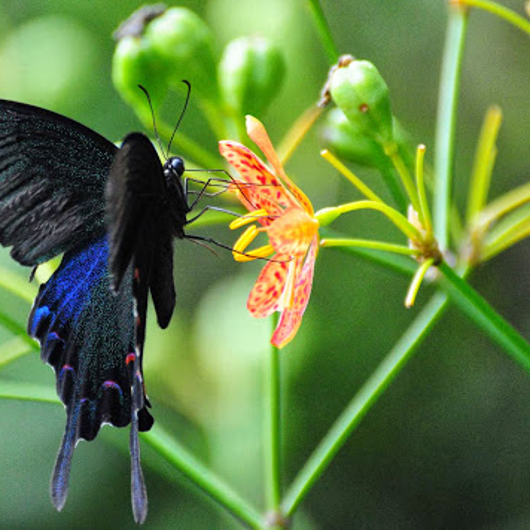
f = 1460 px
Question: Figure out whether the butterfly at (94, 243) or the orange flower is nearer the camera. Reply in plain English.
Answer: That's the orange flower.

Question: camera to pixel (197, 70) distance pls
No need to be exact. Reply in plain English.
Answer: Estimated at 35 centimetres.

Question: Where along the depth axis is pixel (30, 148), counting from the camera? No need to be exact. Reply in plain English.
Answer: Looks like 33 centimetres.

